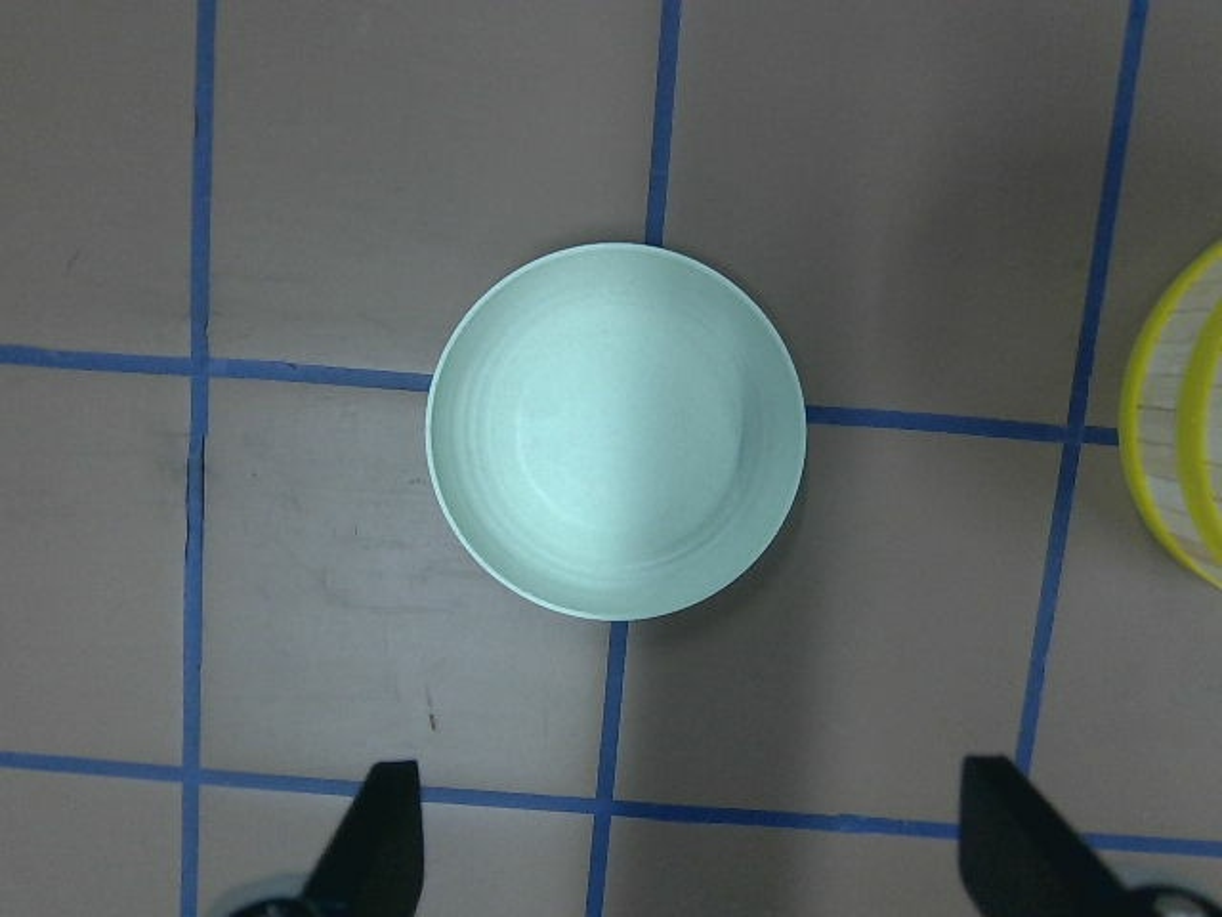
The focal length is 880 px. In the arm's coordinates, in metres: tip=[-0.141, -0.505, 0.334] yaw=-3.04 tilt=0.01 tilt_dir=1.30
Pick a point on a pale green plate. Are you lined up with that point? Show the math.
Pale green plate: pixel (617, 411)
Going straight down, the gripper lands at: (641, 494)
Gap right in the image: about -0.013 m
Gap up in the image: about 0.047 m
Image right, in the arm's axes = (cos(yaw), sin(yaw)) = (cos(-3.04), sin(-3.04)) = (-0.995, -0.101)
Image up, in the arm's axes = (-sin(yaw), cos(yaw)) = (0.101, -0.995)
Move = gap right * image right + gap up * image up = -0.013 * (-0.995, -0.101) + 0.047 * (0.101, -0.995) = (0.018, -0.045) m
New position = tip + move = (-0.141, -0.505) + (0.018, -0.045) = (-0.123, -0.550) m
Length of the move = sqrt(0.018^2 + (-0.045)^2) = 0.048 m
Lined up (within 0.02 m)? 0.048 >= 0.02, so no
